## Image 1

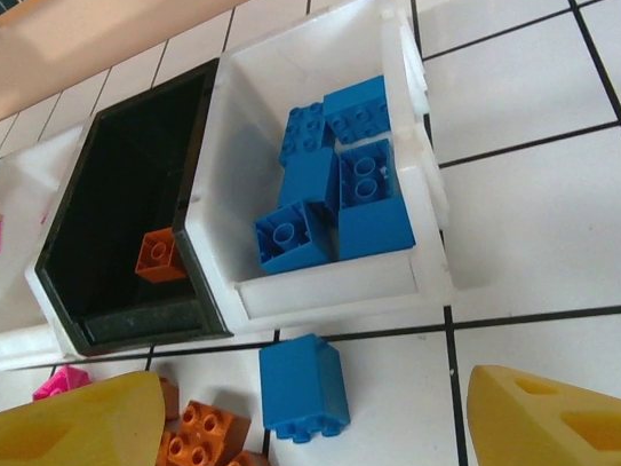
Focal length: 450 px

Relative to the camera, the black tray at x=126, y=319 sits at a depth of 273 mm.
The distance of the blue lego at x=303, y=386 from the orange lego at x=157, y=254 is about 163 mm.
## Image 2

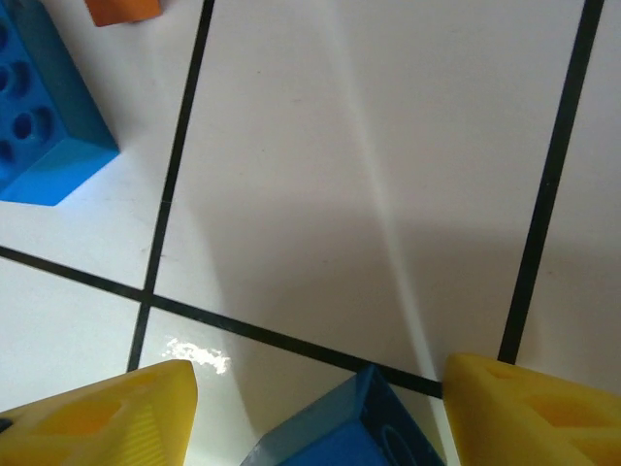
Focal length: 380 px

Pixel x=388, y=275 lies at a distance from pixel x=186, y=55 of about 88 mm.
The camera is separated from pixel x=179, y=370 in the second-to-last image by 289 mm.
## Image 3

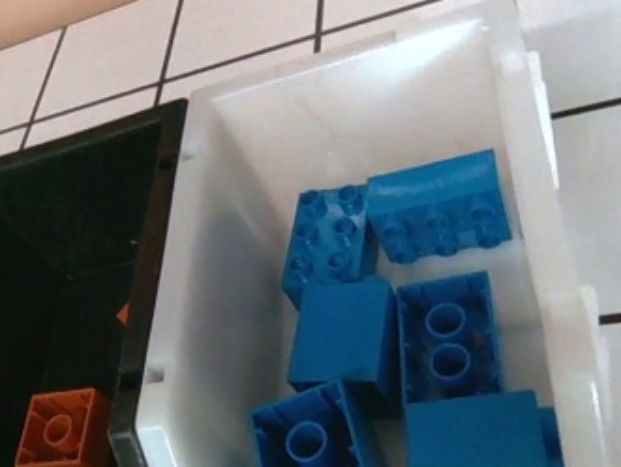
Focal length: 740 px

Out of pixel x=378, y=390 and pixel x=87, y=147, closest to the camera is pixel x=378, y=390.
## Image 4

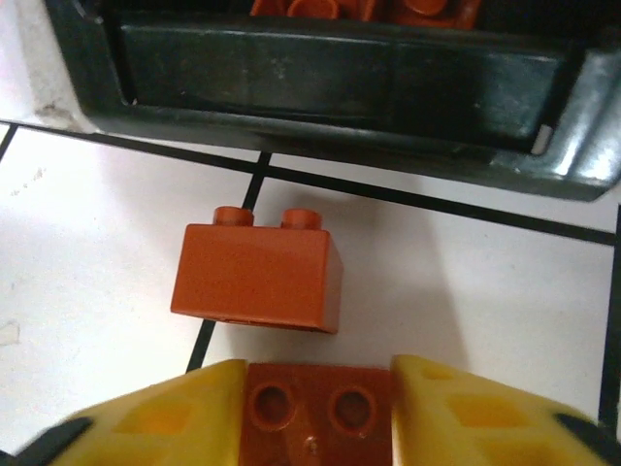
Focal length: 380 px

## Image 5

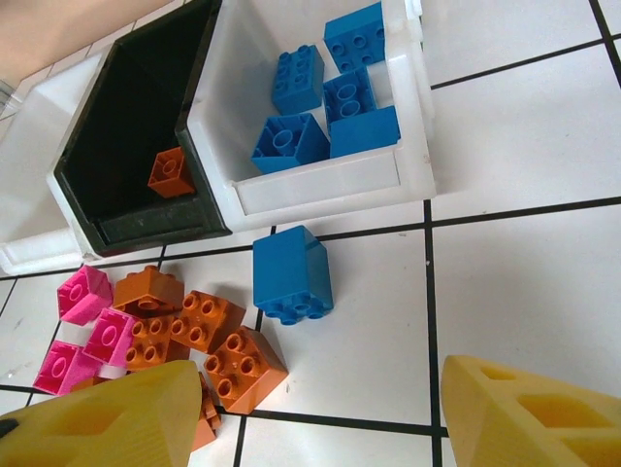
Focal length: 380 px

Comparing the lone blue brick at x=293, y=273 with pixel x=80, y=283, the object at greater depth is pixel x=80, y=283.
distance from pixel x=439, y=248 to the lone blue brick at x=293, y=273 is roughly 77 mm
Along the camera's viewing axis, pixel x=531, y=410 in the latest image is 69 mm out.
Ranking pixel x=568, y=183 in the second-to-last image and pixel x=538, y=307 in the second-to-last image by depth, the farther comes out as pixel x=538, y=307 in the second-to-last image.
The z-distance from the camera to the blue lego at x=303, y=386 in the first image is 210 mm.
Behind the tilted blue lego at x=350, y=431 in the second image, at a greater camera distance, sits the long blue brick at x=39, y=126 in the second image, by 32 mm.
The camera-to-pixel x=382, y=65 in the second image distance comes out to 99 mm.
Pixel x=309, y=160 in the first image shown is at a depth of 278 mm.
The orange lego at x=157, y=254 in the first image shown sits 321 mm from the camera.
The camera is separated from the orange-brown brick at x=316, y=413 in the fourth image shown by 78 mm.
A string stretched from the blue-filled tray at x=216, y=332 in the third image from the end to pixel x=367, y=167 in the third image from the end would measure 100 mm.
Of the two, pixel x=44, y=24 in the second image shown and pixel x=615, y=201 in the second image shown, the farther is pixel x=44, y=24 in the second image shown.
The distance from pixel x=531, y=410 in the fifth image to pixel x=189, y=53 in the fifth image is 340 mm.
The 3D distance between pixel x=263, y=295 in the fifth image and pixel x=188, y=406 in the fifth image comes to 110 mm.
